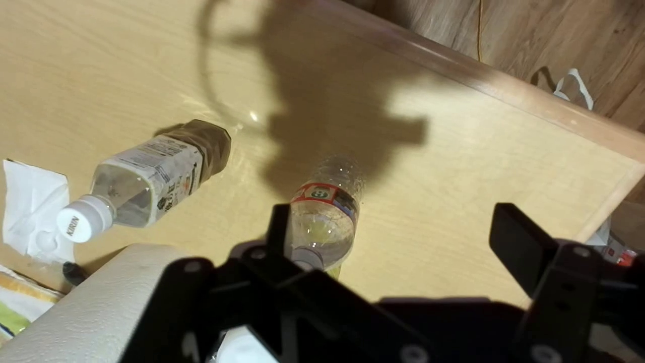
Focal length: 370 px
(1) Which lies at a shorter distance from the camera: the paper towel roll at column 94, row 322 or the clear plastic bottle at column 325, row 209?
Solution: Should be the clear plastic bottle.
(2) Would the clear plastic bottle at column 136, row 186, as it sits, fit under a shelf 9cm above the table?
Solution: no
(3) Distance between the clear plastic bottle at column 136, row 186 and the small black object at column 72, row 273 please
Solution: Around 40.1cm, point to point.
